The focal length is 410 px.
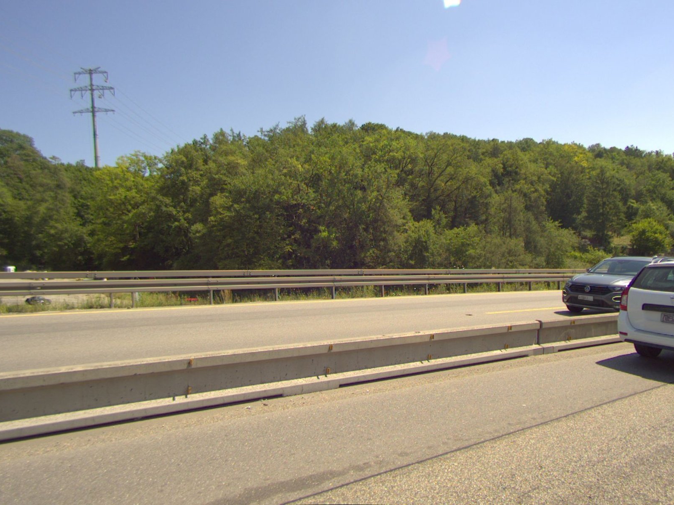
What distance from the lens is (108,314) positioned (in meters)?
8.94

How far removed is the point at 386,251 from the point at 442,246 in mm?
9407

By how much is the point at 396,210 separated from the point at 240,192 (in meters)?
24.7

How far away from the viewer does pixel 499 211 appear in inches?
2948

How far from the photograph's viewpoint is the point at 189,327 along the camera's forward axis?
314 inches

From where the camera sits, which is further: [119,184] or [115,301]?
[119,184]

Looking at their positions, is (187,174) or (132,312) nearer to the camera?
(132,312)

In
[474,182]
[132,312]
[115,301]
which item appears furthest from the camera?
[474,182]

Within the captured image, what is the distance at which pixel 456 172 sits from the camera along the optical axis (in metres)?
73.0

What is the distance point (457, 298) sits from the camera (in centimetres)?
1303

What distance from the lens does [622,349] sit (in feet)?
19.4

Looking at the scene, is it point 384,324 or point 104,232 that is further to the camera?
point 104,232

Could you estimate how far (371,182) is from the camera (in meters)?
63.1

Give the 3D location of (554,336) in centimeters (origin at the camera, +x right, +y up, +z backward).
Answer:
(360, -133, -679)

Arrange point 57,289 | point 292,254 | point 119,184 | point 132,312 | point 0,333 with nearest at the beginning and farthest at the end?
point 0,333 < point 132,312 < point 57,289 < point 292,254 < point 119,184

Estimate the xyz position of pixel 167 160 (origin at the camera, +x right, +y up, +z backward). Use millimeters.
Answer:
(-30496, 15982, -75362)

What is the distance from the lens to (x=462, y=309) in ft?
34.7

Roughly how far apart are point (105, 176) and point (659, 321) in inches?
3435

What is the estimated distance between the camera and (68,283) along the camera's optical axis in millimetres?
10159

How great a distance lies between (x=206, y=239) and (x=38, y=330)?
67923 millimetres

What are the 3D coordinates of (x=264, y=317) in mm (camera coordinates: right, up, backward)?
(-1572, -1362, -9038)

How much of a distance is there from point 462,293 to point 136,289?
1055 cm

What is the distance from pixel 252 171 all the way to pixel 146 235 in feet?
100
